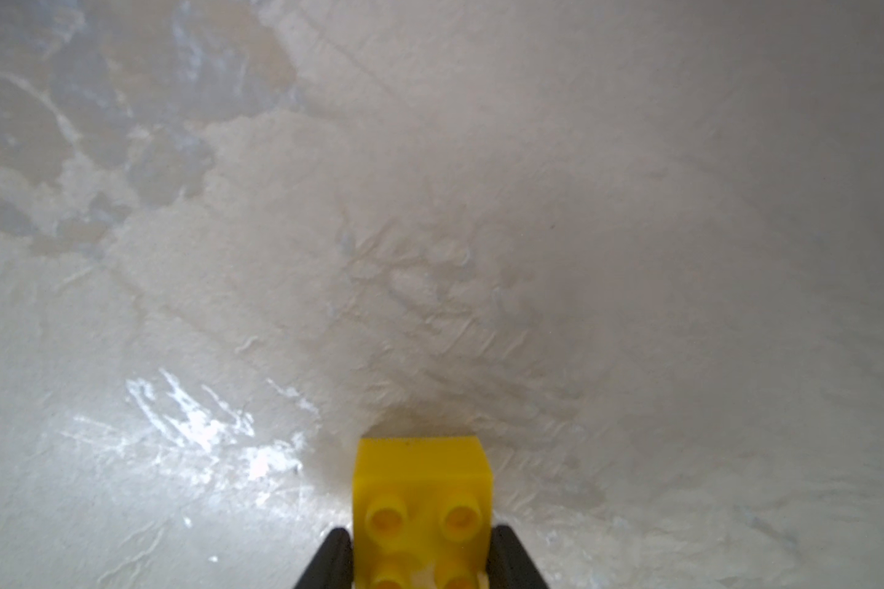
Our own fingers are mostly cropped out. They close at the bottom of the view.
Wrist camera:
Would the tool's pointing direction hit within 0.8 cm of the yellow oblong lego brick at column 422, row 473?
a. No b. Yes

a

